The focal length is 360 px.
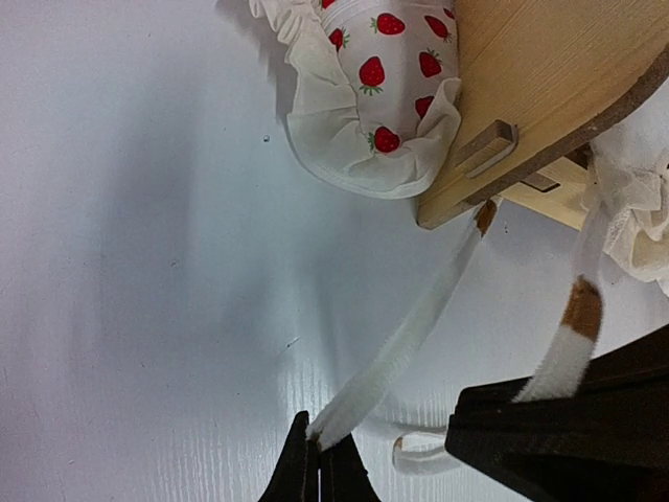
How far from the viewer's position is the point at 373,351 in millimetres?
189

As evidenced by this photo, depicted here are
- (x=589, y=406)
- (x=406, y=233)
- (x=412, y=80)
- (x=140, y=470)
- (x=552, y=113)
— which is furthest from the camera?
(x=406, y=233)

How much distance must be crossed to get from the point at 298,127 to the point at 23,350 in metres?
0.201

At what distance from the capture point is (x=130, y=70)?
0.628 ft

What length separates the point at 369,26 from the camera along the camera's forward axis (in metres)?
0.182

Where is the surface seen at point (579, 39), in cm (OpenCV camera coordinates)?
(9.8, -7.9, 9.6)

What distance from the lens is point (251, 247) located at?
0.186 metres

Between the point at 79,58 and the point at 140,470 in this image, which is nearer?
the point at 140,470

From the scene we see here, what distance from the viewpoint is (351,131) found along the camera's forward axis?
0.614 feet

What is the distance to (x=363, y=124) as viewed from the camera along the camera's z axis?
189mm

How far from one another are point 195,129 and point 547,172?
18.9 cm

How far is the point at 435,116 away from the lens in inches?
7.20

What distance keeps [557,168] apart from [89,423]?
26.2cm

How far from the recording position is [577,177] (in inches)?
5.38

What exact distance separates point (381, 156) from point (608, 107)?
0.121m

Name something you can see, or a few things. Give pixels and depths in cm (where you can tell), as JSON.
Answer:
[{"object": "strawberry pillow", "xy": [372, 95], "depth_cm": 18.4}, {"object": "plain white tie", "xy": [401, 340]}]

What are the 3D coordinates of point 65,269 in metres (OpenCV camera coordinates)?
(-0.140, 0.013, 0.157)

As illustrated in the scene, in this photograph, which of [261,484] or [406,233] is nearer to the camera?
[261,484]
